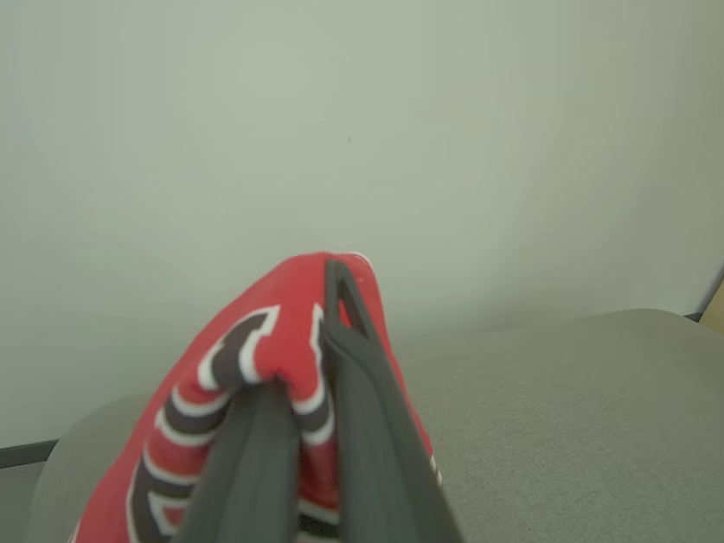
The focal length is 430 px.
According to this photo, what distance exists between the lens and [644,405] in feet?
1.912

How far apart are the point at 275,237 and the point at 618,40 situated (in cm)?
70.4

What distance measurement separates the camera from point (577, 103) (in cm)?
91.2

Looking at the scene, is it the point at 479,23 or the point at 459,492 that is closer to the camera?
the point at 459,492

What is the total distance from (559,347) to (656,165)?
1.713 feet

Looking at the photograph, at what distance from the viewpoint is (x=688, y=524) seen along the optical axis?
44.9 cm

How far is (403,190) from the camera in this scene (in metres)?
0.839

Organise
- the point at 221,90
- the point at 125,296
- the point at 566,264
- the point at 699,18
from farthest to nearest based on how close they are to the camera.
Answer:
1. the point at 566,264
2. the point at 699,18
3. the point at 125,296
4. the point at 221,90

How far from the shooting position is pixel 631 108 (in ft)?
2.815

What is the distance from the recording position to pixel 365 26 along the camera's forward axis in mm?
640

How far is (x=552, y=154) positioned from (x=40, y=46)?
0.941 metres

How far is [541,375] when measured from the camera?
23.87 inches

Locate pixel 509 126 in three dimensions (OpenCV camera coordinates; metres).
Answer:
(0.283, -0.283, 0.875)

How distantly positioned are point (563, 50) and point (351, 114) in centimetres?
43.7

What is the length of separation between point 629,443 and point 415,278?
19.50 inches

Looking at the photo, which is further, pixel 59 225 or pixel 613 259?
pixel 613 259

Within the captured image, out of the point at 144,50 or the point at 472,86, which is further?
the point at 472,86

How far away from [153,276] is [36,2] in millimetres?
411

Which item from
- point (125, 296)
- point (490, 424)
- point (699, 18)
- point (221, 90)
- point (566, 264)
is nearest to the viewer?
point (490, 424)

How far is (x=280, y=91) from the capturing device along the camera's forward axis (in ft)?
2.066

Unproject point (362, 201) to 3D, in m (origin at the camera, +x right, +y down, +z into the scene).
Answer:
(0.000, -0.131, 0.805)

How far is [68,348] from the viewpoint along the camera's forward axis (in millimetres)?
670

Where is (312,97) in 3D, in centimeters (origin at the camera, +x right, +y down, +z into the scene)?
(-7.7, -27.2, 65.8)
